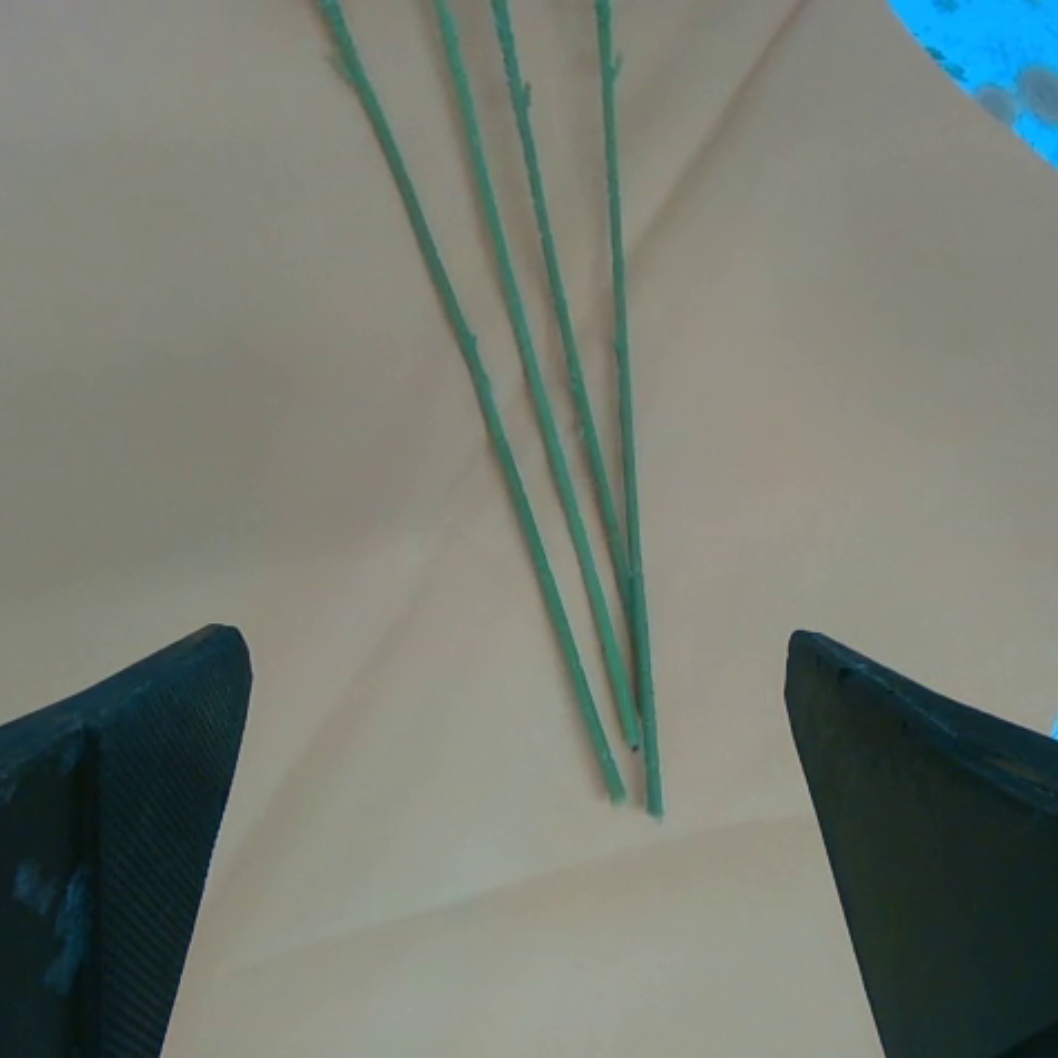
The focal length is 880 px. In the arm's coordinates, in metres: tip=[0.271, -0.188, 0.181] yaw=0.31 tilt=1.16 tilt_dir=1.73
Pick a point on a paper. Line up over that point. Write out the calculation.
Paper: pixel (136, 390)
Where the gripper would land: (366, 713)
Gap right in the picture ≈ -0.086 m
Gap up in the picture ≈ 0.108 m
Picture right, in the arm's axes = (cos(yaw), sin(yaw)) = (cos(0.31), sin(0.31)) = (0.952, 0.305)
Picture up, in the arm's axes = (-sin(yaw), cos(yaw)) = (-0.305, 0.952)
Move = gap right × picture right + gap up × picture up = -0.086 × (0.952, 0.305) + 0.108 × (-0.305, 0.952) = (-0.115, 0.077) m
Goal = tip + move = (0.271, -0.188) + (-0.115, 0.077) = (0.156, -0.111) m
Length of the move = √((-0.115)² + 0.077²) = 0.138 m
Lined up already (within 0.02 m)? 0.138 ≥ 0.02, so no
